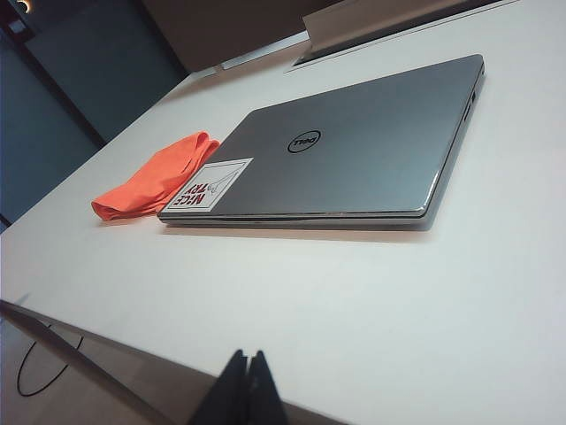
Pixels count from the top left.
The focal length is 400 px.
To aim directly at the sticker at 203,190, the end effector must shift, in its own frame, down.
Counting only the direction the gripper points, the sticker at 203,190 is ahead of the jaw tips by 34.2 cm.
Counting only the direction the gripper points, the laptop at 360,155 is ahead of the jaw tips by 27.4 cm.
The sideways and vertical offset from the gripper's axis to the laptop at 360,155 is 6.8 cm to the right and 6.5 cm down.
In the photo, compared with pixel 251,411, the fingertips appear higher.
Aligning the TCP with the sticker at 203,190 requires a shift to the left.
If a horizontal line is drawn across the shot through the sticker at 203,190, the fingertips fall below it.
